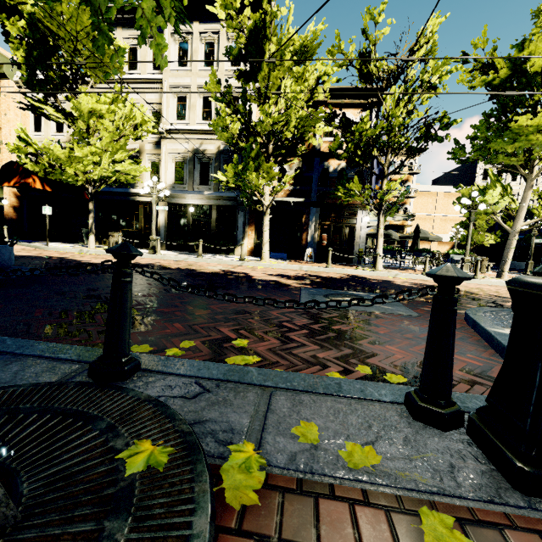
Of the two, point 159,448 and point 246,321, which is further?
point 246,321

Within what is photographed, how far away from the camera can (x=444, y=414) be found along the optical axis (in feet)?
4.77

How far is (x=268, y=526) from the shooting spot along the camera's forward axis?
36.8 inches

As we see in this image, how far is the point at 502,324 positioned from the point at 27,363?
211 inches

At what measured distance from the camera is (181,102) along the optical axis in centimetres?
1627

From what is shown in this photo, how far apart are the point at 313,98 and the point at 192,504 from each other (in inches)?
524

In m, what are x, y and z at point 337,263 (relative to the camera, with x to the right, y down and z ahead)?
(3.94, -0.46, 16.16)

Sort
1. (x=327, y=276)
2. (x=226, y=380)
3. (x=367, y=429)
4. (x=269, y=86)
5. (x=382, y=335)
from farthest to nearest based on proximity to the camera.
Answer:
(x=269, y=86) → (x=327, y=276) → (x=382, y=335) → (x=226, y=380) → (x=367, y=429)

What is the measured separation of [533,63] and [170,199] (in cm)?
1720

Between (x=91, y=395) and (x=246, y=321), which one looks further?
(x=246, y=321)

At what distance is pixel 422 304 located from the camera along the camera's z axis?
5.69 meters

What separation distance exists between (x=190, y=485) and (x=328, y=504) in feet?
1.72

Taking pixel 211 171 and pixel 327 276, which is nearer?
pixel 327 276

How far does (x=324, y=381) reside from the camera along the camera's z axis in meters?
1.88

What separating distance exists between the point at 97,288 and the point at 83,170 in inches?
375

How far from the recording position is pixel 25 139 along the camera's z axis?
1200 centimetres

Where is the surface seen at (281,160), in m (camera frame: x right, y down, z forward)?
(0.47, -5.09, 12.51)

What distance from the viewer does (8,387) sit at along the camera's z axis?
61.5 inches

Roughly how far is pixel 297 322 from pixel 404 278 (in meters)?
8.64

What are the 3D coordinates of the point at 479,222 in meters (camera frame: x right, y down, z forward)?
(18.86, -4.38, 24.55)

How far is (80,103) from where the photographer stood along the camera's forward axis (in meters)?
11.0

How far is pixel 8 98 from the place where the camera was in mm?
17096

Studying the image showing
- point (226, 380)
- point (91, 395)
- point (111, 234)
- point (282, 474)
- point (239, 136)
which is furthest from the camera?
point (111, 234)
